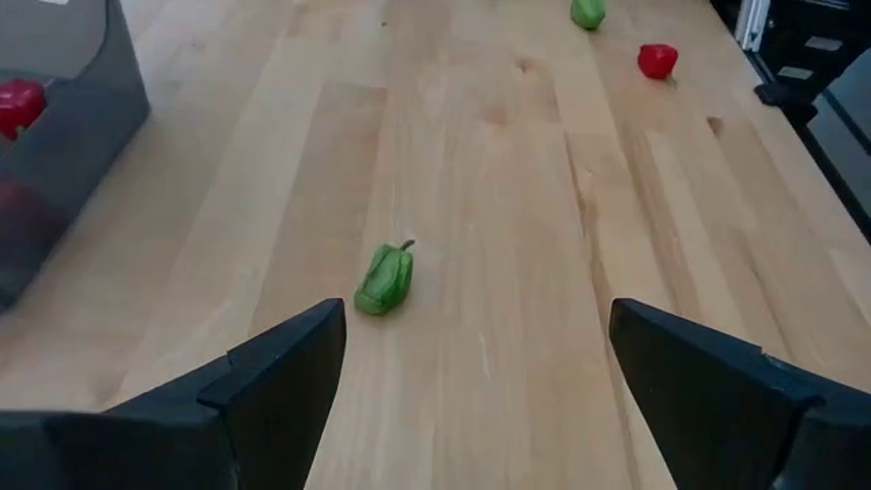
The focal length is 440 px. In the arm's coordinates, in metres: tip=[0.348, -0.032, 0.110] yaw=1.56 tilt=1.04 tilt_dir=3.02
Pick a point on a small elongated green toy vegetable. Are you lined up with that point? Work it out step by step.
Small elongated green toy vegetable: at (383, 291)
Going straight down, the gripper lands at: (418, 448)
Gap right in the image ≈ -0.022 m
Gap up in the image ≈ 0.068 m
Image right, in the arm's axes = (cos(yaw), sin(yaw)) = (cos(1.56), sin(1.56)) = (0.011, 1.000)
Image up, in the arm's axes = (-sin(yaw), cos(yaw)) = (-1.000, 0.011)
Move = gap right × image right + gap up × image up = -0.022 × (0.011, 1.000) + 0.068 × (-1.000, 0.011) = (-0.068, -0.021) m
Goal = tip + move = (0.348, -0.032) + (-0.068, -0.021) = (0.280, -0.053) m
Distance to move = √((-0.068)² + (-0.021)²) = 0.071 m
Lined up (within 0.02 m)? 0.071 ≥ 0.02, so no
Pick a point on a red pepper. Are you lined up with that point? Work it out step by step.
Red pepper: at (658, 55)
Going straight down, the gripper lands at: (418, 448)
Gap right in the image ≈ 0.208 m
Gap up in the image ≈ 0.339 m
Image right, in the arm's axes = (cos(yaw), sin(yaw)) = (cos(1.56), sin(1.56)) = (0.011, 1.000)
Image up, in the arm's axes = (-sin(yaw), cos(yaw)) = (-1.000, 0.011)
Move = gap right × image right + gap up × image up = 0.208 × (0.011, 1.000) + 0.339 × (-1.000, 0.011) = (-0.337, 0.212) m
Goal = tip + move = (0.348, -0.032) + (-0.337, 0.212) = (0.011, 0.180) m
Distance to move = √((-0.337)² + 0.212²) = 0.398 m
Lined up (within 0.02 m)? 0.398 ≥ 0.02, so no
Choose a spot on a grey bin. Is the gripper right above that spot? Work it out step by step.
Grey bin: at (64, 41)
Going straight down, the gripper lands at: (418, 448)
Gap right in the image ≈ -0.229 m
Gap up in the image ≈ 0.213 m
Image right, in the arm's axes = (cos(yaw), sin(yaw)) = (cos(1.56), sin(1.56)) = (0.011, 1.000)
Image up, in the arm's axes = (-sin(yaw), cos(yaw)) = (-1.000, 0.011)
Move = gap right × image right + gap up × image up = -0.229 × (0.011, 1.000) + 0.213 × (-1.000, 0.011) = (-0.216, -0.227) m
Goal = tip + move = (0.348, -0.032) + (-0.216, -0.227) = (0.132, -0.259) m
Distance to move = √((-0.216)² + (-0.227)²) = 0.313 m
Lined up (within 0.02 m)? 0.313 ≥ 0.02, so no
